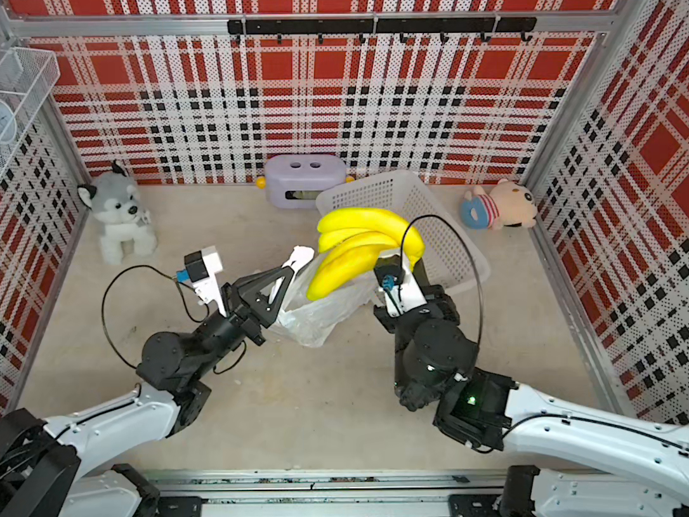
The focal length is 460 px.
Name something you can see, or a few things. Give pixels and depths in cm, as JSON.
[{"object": "pink pig plush toy", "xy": [509, 204], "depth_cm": 110.5}]
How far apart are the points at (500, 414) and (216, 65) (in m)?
0.844
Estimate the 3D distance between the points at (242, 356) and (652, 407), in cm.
78.2
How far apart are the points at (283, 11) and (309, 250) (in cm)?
51.7
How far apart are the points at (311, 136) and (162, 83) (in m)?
0.378
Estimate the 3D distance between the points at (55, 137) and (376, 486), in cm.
101.0
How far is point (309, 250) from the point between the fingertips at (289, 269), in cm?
3.9
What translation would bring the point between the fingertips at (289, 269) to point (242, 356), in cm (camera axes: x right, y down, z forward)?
-7.0, 13.0, 3.0
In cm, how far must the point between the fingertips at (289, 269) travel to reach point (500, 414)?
31.1
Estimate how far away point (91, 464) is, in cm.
48.6
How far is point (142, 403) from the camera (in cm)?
57.7
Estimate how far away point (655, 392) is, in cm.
85.9
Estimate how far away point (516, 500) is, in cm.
65.1
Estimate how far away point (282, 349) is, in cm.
95.1
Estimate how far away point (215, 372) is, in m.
0.695
